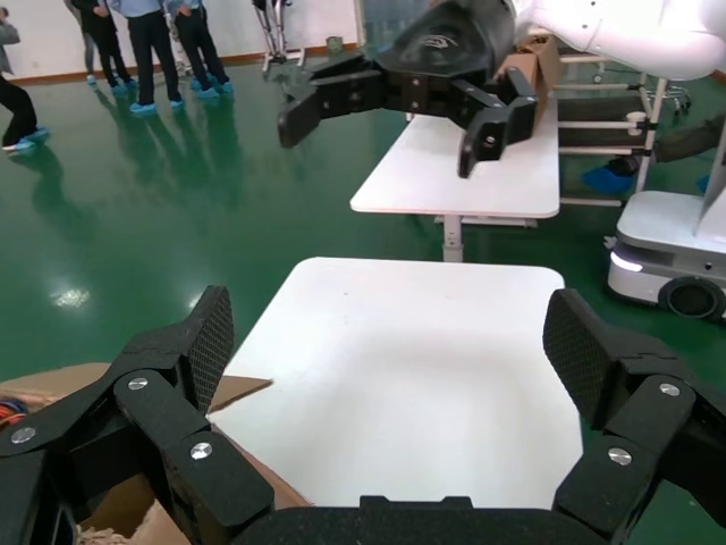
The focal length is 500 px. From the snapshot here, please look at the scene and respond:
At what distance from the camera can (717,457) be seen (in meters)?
0.097

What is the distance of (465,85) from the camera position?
0.959 feet

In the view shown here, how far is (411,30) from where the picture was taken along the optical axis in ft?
1.093

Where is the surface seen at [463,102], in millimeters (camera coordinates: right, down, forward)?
(59, -100, 291)

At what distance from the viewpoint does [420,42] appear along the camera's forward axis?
321mm

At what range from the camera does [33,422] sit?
96mm

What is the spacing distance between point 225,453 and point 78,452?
3.3cm

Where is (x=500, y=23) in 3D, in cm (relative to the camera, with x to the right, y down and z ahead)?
(10.2, -18.4, 36.5)

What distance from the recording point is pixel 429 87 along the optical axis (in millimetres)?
304

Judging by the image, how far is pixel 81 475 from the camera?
0.317 ft

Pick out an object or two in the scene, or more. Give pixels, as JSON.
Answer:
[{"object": "white tabletop", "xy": [414, 376]}]

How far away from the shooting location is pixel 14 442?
0.298 feet

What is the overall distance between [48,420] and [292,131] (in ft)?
0.664

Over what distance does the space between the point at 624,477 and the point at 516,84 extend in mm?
251
